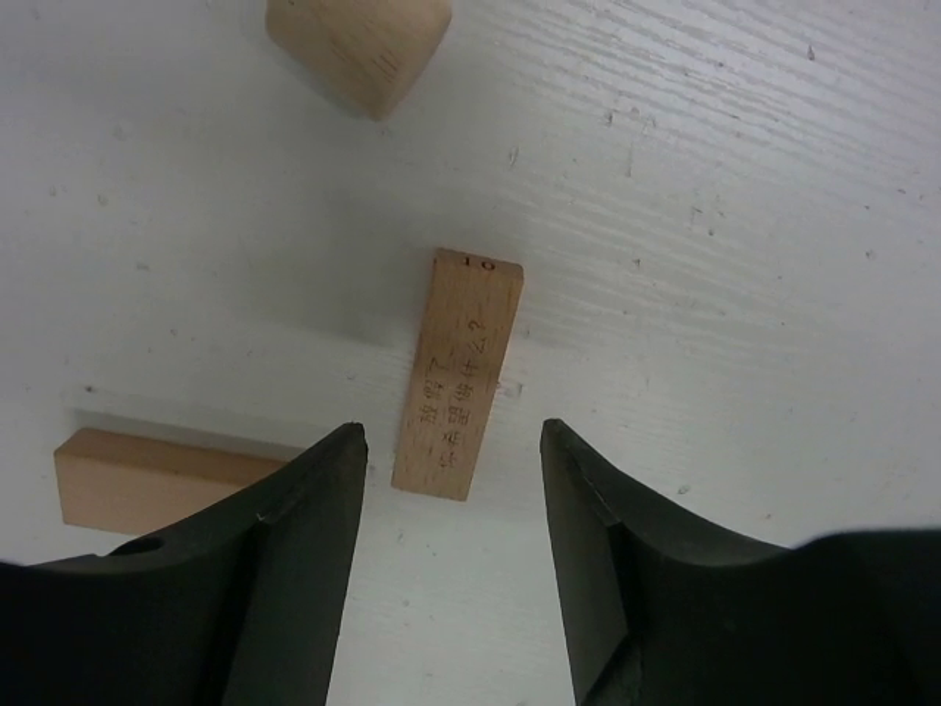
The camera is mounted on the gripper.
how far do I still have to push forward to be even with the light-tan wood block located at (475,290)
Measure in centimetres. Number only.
3
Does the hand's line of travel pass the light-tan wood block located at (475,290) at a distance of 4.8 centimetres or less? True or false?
true
